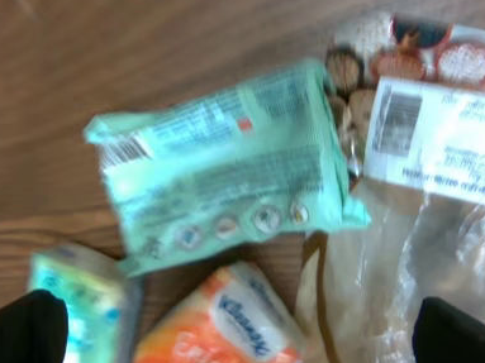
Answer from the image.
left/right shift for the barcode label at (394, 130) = 6.1 cm right.
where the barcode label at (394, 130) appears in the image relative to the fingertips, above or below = Above.
